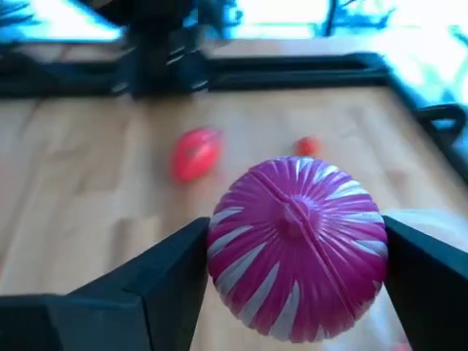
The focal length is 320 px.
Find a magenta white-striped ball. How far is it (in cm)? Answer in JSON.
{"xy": [297, 253], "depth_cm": 8.0}
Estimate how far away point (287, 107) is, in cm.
47.2
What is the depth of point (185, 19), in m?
0.418
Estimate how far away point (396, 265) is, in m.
0.090
